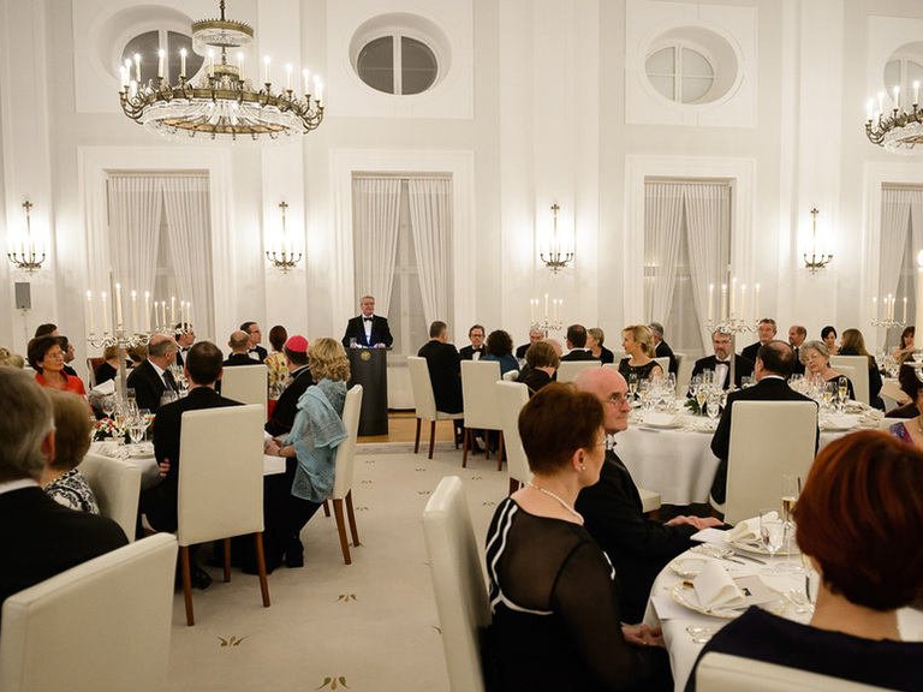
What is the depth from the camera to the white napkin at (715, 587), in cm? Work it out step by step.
Edge pixels: (707, 561), (739, 606)
True span across the line of sight ≈ 14.8 cm
Apparent span = sqrt((739 - 707)^2 + (606 - 561)^2) = 55 px
Focal length ≈ 820 px
Depth = focal length * true span / apparent span = 820 * 14.8 / 55 = 220.7 cm
